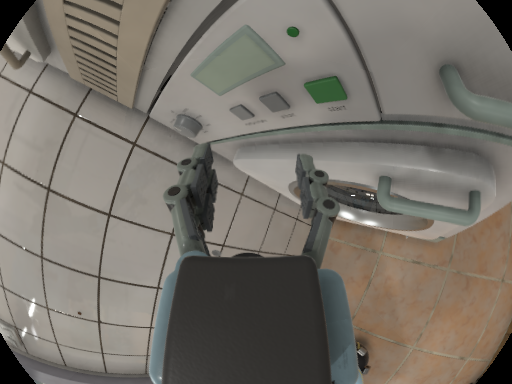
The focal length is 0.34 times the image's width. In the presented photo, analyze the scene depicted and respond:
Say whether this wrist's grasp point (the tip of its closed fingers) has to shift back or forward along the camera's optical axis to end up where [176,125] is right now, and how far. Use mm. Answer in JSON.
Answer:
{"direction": "forward", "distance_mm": 106}

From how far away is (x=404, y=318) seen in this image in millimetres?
395

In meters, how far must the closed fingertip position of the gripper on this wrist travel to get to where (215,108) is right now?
0.12

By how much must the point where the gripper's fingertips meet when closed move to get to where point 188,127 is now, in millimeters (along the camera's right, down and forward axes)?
(-106, -82, 108)

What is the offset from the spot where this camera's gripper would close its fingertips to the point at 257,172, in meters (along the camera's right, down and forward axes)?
(0.004, -0.019, 0.209)

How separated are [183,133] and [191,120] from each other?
0.117 ft

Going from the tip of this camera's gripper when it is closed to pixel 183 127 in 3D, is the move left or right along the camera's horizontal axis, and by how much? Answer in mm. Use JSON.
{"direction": "left", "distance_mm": 114}

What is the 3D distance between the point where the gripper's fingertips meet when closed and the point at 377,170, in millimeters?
128

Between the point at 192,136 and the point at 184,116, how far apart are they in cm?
4.0

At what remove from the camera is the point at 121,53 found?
0.354 ft

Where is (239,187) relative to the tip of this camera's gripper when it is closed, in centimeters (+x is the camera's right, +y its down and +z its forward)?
(-4.7, 0.7, 36.6)

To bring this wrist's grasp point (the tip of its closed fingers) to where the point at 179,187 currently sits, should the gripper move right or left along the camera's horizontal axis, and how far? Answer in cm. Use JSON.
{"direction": "left", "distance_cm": 4.2}

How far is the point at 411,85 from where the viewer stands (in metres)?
0.07

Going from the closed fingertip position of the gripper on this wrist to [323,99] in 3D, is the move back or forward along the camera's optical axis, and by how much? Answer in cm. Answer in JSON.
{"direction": "back", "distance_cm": 2.1}

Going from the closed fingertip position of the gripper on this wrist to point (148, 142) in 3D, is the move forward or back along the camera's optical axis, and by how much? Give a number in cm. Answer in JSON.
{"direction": "forward", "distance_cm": 18.0}

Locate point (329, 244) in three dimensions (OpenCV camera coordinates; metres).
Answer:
(0.357, 0.255, 0.777)

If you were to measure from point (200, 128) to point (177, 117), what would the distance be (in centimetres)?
4.5

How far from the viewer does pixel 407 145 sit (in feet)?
0.41

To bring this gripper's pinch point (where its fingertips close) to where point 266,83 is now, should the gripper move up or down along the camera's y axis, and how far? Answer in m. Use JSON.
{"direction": "up", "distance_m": 0.076}

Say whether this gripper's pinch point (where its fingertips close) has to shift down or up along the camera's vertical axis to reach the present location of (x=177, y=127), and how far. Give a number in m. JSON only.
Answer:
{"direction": "up", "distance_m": 0.086}
